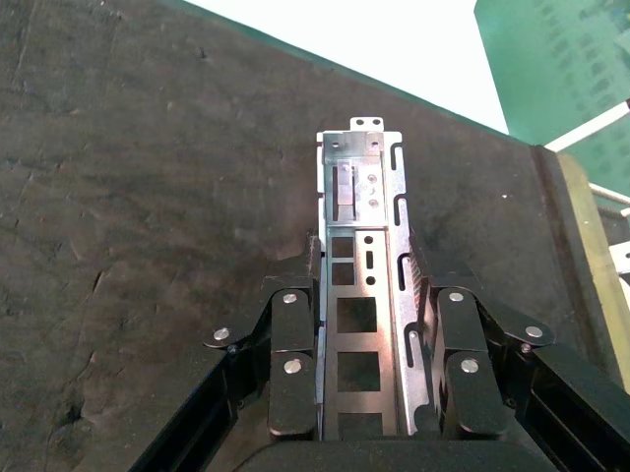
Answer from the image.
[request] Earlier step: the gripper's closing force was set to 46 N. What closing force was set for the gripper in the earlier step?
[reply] 46 N
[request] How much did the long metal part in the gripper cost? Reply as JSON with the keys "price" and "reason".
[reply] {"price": null, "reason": "The photo does not show what the part cost."}
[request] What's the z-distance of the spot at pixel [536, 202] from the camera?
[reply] 12.0 inches
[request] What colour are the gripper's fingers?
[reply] Black
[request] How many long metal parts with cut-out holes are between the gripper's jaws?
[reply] Just one
